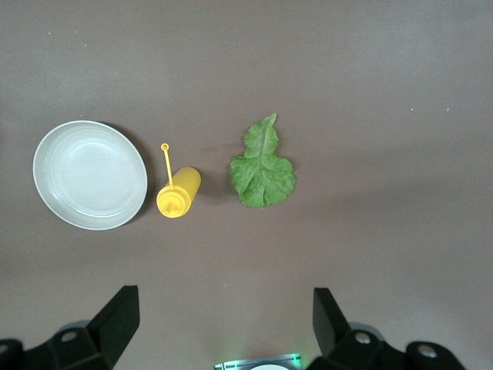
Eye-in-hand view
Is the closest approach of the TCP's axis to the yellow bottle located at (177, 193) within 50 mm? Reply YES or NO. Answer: NO
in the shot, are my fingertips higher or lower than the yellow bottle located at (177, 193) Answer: lower
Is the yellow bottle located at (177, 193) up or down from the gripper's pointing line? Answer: up
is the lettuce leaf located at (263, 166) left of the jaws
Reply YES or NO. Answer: NO
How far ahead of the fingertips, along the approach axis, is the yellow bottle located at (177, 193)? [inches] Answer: 9.8
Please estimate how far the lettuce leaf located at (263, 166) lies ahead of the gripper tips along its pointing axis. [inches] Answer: 14.8
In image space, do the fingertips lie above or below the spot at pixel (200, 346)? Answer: above
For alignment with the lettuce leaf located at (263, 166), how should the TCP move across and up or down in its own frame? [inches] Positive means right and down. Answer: [1.6, -2.1]
